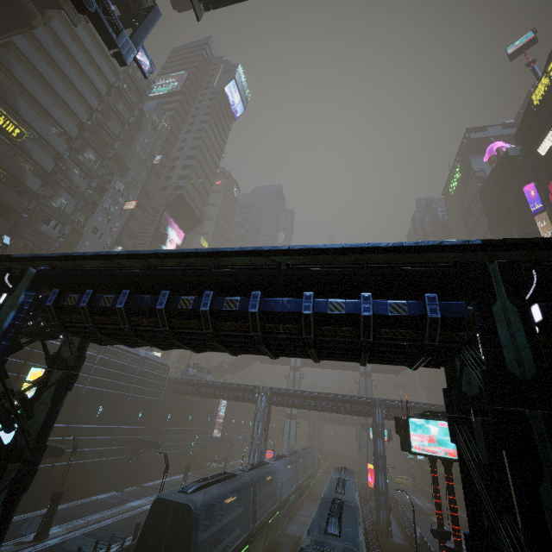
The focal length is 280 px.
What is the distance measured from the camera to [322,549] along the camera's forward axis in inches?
374

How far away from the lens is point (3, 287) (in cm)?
970

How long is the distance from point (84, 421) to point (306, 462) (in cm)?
3044

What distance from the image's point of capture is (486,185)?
181 ft

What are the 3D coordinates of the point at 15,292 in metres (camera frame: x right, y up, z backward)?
(-8.75, -0.56, -9.26)

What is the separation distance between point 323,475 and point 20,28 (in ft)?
280

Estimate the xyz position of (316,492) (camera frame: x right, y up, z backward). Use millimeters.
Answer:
(6598, -35686, -45406)

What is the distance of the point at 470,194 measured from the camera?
74.7 m

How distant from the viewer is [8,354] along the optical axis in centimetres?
833

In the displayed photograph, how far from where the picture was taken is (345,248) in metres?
6.46

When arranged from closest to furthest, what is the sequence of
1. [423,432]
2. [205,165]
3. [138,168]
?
[423,432] < [138,168] < [205,165]

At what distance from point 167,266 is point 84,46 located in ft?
150

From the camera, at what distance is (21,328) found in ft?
28.8

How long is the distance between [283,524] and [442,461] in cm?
2597

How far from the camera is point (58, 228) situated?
35.4 m

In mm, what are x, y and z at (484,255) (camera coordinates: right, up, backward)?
(4575, 445, -6062)

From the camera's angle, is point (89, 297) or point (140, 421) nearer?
point (89, 297)

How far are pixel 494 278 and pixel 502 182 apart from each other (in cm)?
5872

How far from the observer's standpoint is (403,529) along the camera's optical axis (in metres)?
27.8

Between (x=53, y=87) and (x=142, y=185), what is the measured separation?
2103cm

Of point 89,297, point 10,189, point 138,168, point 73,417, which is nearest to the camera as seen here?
point 89,297

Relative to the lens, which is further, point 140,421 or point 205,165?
point 205,165
